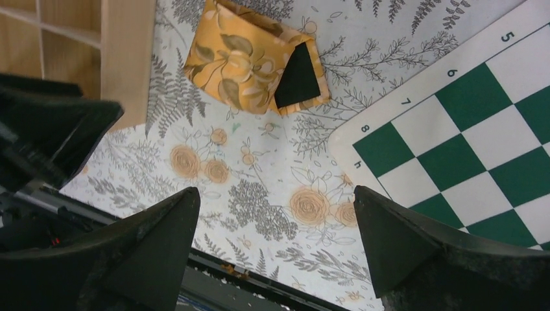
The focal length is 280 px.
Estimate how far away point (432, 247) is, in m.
0.074
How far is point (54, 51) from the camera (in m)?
0.272
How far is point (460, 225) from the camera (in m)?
0.237
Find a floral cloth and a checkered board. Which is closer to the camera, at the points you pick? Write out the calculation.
Floral cloth: at (235, 72), depth ≈ 20.2 cm
Checkered board: at (445, 146), depth ≈ 22.2 cm
Comparison: 20.2 < 22.2
Answer: floral cloth
